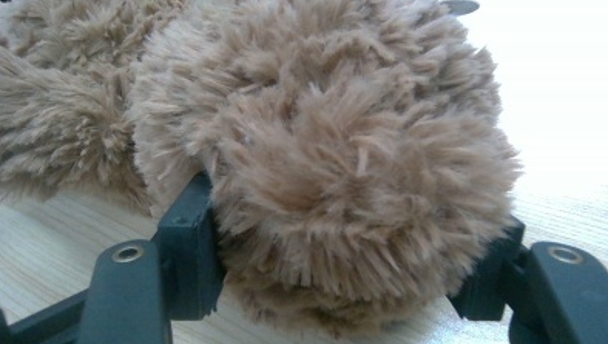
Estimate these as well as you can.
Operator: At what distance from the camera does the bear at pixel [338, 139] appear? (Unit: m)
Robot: 0.065m
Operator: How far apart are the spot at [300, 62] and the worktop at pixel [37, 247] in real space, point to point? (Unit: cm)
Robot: 21.0cm
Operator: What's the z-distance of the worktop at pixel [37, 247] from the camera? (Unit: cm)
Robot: 19.2cm
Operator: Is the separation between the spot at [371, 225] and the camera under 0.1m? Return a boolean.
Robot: true
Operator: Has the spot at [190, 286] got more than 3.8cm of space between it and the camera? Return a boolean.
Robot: true
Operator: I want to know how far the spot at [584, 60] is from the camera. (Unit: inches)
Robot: 9.4in
